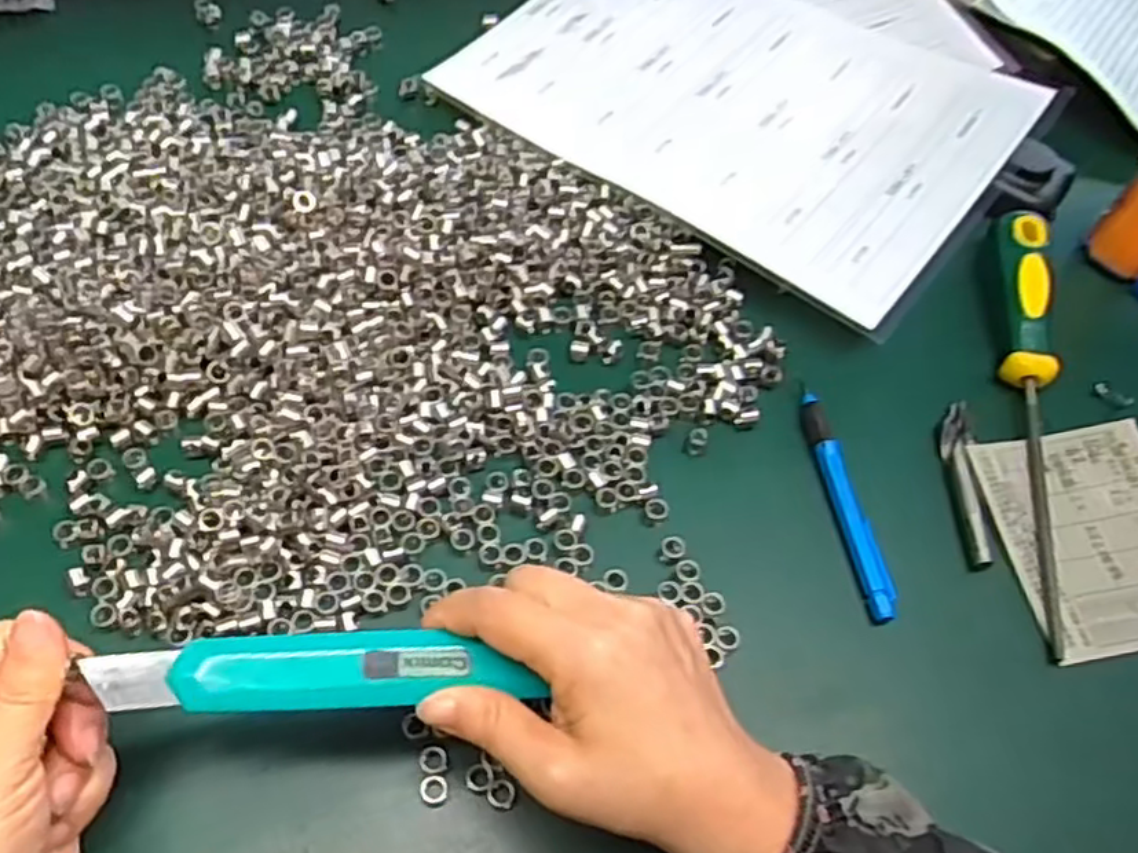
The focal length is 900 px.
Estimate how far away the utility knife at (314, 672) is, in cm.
30.0
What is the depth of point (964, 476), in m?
0.41
